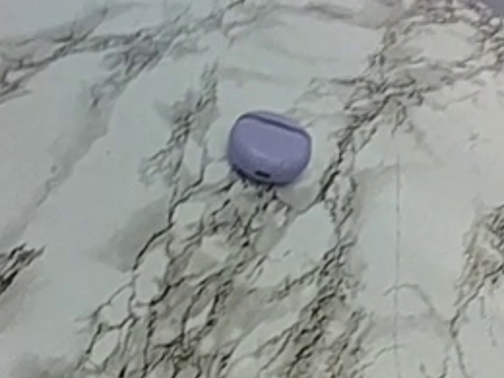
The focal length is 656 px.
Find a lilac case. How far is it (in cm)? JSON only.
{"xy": [270, 144], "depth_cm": 37.4}
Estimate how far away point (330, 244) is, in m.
0.36
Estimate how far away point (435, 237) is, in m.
0.39
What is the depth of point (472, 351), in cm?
33.7
